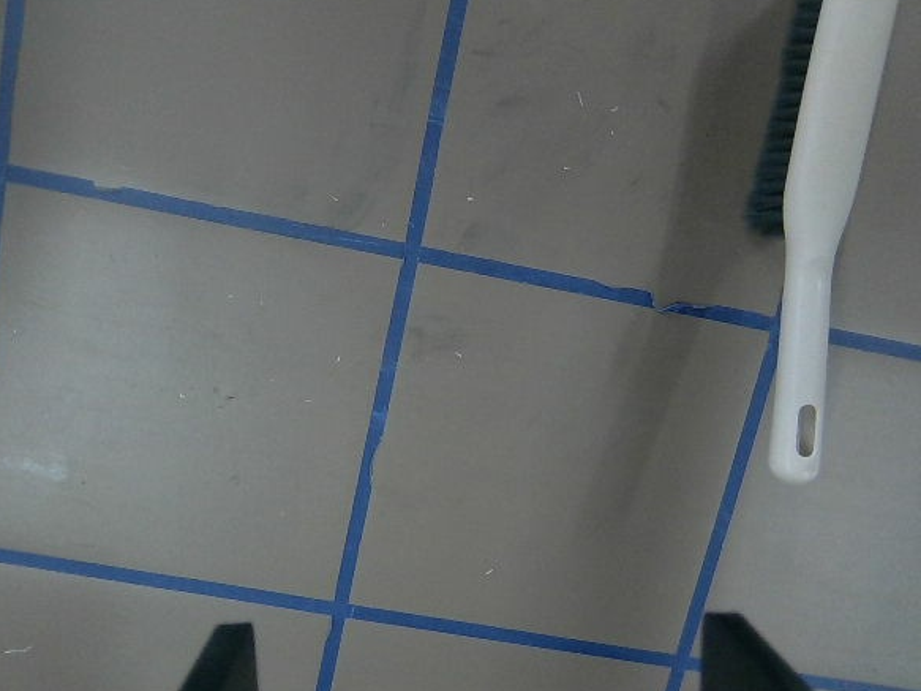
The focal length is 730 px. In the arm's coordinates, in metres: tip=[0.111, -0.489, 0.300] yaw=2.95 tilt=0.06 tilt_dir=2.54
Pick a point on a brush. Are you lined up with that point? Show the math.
Brush: pixel (842, 29)
Where the gripper would land: (414, 401)
Error right in the picture ~ 0.225 m
Error up in the picture ~ 0.200 m
Picture right, in the arm's axes = (cos(yaw), sin(yaw)) = (cos(2.95), sin(2.95)) = (-0.982, 0.190)
Picture up, in the arm's axes = (-sin(yaw), cos(yaw)) = (-0.190, -0.982)
Move = error right * picture right + error up * picture up = 0.225 * (-0.982, 0.190) + 0.200 * (-0.190, -0.982) = (-0.259, -0.154) m
Target = tip + move = (0.111, -0.489) + (-0.259, -0.154) = (-0.148, -0.643) m
Distance to move = sqrt((-0.259)**2 + (-0.154)**2) = 0.301 m
Lined up (within 0.02 m)? 0.301 >= 0.02, so no
